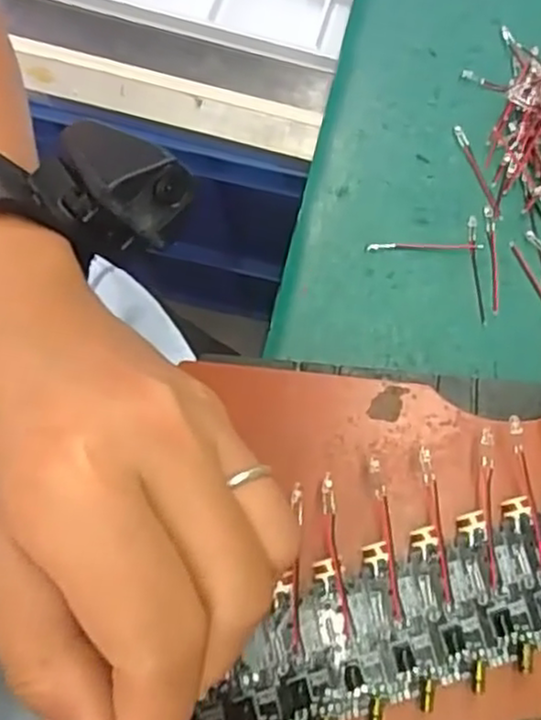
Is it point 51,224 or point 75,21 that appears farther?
point 75,21

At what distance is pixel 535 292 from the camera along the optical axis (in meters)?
0.281

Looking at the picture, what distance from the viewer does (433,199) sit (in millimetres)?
293

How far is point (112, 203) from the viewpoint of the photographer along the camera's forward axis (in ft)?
0.753

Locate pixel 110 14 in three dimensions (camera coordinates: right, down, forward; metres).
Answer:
(-0.129, -0.280, 0.541)

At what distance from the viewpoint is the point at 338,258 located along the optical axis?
292 millimetres

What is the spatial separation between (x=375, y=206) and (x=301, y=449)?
11.6cm

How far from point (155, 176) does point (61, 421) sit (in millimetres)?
97

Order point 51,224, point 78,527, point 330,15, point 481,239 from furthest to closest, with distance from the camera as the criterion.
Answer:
point 330,15 > point 481,239 > point 51,224 > point 78,527

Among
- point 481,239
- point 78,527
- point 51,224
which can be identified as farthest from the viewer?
point 481,239

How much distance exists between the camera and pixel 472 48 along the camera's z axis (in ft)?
1.000

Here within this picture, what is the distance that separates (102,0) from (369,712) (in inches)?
20.68

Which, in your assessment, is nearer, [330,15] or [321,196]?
[321,196]

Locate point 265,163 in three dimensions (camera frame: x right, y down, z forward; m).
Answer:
(-0.004, -0.151, 0.514)

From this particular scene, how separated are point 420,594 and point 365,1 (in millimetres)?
272

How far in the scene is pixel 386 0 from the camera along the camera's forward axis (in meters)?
0.320

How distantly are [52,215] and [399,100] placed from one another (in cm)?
16.5

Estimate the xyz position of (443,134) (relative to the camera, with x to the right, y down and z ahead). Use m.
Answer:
(0.080, -0.104, 0.299)

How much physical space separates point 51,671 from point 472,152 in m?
0.243

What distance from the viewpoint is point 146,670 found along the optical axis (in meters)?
0.153

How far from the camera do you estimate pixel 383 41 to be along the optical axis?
0.315 metres

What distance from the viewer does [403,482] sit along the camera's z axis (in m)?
0.237
